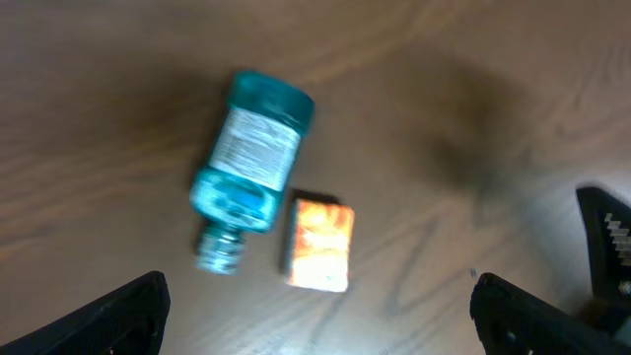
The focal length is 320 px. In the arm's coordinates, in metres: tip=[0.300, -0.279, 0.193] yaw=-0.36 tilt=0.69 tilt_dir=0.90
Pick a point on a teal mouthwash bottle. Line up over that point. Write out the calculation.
Teal mouthwash bottle: pixel (238, 190)
Going straight down, the gripper lands at: (261, 257)
Offset right in the picture ≈ -0.024 m
Offset up in the picture ≈ 0.053 m
Picture right, in the arm's axes = (cos(yaw), sin(yaw)) = (cos(-0.36), sin(-0.36)) = (0.936, -0.352)
Picture up, in the arm's axes = (-sin(yaw), cos(yaw)) = (0.352, 0.936)
Move = offset right × picture right + offset up × picture up = -0.024 × (0.936, -0.352) + 0.053 × (0.352, 0.936) = (-0.004, 0.058) m
New position = tip + move = (0.300, -0.279) + (-0.004, 0.058) = (0.296, -0.221) m
Distance to move = √((-0.004)² + 0.058²) = 0.058 m
Lined up already (within 0.02 m)? 0.058 ≥ 0.02, so no
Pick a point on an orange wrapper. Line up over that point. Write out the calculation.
Orange wrapper: pixel (322, 220)
Going straight down, the gripper lands at: (261, 257)
Offset right in the picture ≈ 0.049 m
Offset up in the picture ≈ 0.032 m
Picture right, in the arm's axes = (cos(yaw), sin(yaw)) = (cos(-0.36), sin(-0.36)) = (0.936, -0.352)
Picture up, in the arm's axes = (-sin(yaw), cos(yaw)) = (0.352, 0.936)
Move = offset right × picture right + offset up × picture up = 0.049 × (0.936, -0.352) + 0.032 × (0.352, 0.936) = (0.057, 0.013) m
New position = tip + move = (0.300, -0.279) + (0.057, 0.013) = (0.357, -0.266) m
Distance to move = √(0.057² + 0.013²) = 0.058 m
Lined up already (within 0.02 m)? 0.058 ≥ 0.02, so no
